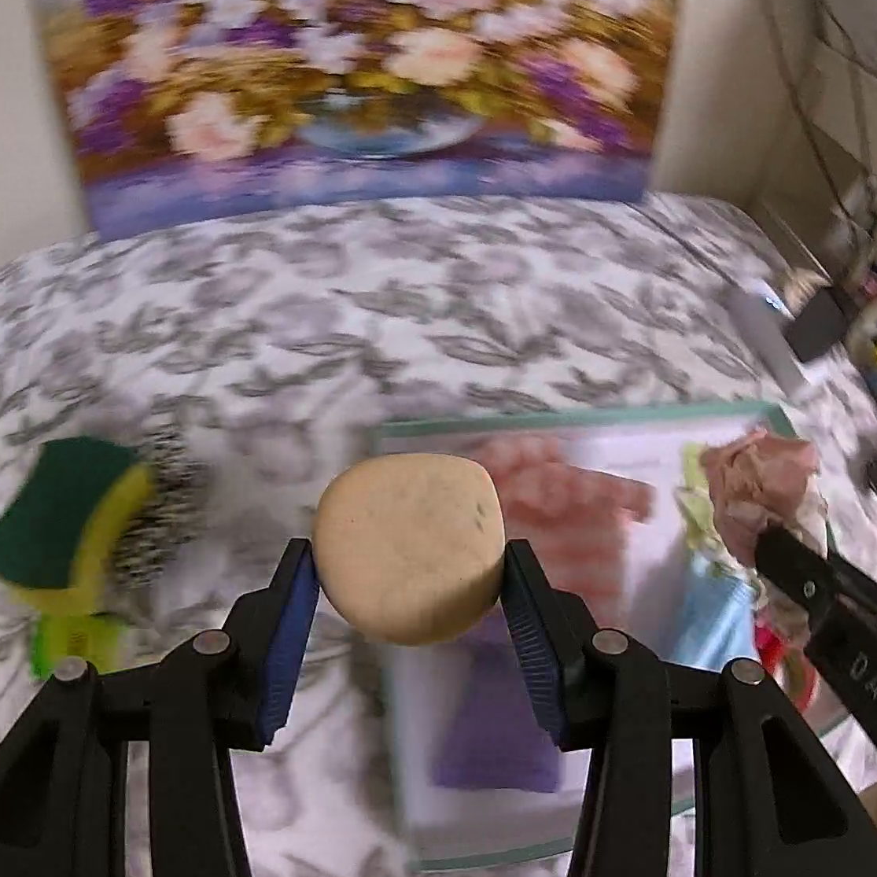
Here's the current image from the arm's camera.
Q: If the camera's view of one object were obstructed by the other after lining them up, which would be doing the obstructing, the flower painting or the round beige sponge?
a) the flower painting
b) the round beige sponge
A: b
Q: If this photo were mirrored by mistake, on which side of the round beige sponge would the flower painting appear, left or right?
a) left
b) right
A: b
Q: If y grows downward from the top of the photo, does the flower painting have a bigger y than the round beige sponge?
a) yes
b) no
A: b
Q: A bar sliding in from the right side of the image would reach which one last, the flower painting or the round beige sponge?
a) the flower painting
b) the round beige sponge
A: a
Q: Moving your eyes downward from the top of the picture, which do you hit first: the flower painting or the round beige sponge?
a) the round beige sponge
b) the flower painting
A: b
